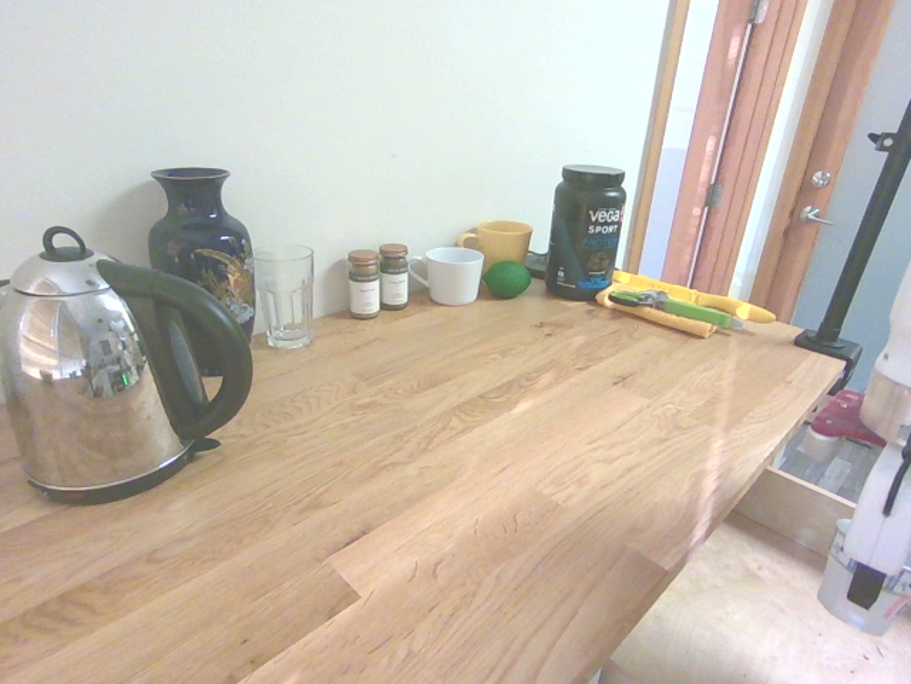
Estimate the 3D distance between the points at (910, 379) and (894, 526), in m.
0.107
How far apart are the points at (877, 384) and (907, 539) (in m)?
0.118
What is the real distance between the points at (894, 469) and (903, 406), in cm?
5.2
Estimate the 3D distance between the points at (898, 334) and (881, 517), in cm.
13.7
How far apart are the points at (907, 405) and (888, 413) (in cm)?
1.6
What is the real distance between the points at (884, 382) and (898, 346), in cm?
2.9
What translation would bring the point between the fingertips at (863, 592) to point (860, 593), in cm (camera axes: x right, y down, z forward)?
-0.6, -0.1, -0.5
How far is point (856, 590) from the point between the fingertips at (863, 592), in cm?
1.0
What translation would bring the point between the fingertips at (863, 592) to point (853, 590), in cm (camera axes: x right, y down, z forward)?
-1.0, -0.2, -0.1
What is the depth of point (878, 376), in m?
0.435
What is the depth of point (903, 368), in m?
0.414
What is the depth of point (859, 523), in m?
0.403
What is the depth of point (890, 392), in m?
0.423
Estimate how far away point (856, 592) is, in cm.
50.2
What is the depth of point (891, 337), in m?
0.431
